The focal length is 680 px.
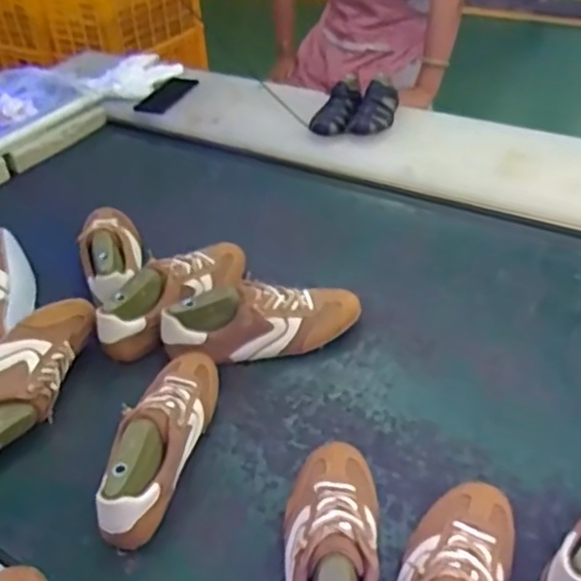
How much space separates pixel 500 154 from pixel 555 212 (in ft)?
0.460

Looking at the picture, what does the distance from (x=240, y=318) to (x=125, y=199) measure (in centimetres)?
46.3

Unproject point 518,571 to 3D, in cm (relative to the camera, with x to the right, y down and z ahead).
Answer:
(22.2, 27.3, 65.9)

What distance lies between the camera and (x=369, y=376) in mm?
873

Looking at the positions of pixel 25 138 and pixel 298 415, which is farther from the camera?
pixel 25 138

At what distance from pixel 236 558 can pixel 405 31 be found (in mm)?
1681

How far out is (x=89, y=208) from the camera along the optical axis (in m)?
1.171

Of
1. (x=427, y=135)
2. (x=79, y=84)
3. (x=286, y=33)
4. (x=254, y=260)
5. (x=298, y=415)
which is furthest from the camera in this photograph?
(x=286, y=33)

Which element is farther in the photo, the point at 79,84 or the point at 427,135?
the point at 79,84

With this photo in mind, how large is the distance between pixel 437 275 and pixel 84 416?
1.778 feet

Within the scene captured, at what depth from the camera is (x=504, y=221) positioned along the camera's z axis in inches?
44.09

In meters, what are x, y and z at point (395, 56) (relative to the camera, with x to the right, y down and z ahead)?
(0.304, -0.679, 2.022)

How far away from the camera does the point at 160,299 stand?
0.921 metres

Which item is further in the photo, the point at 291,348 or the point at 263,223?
the point at 263,223

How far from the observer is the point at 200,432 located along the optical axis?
0.789m

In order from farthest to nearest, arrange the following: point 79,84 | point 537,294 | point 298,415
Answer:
1. point 79,84
2. point 537,294
3. point 298,415

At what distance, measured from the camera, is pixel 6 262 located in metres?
0.986

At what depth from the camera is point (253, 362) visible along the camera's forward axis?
919 millimetres

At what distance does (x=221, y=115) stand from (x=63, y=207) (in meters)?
0.420

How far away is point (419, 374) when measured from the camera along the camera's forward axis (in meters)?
0.870

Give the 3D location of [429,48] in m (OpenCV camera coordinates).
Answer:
(0.361, -0.632, 1.822)

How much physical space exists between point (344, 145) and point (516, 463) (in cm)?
72.1

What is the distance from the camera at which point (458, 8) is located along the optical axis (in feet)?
5.782
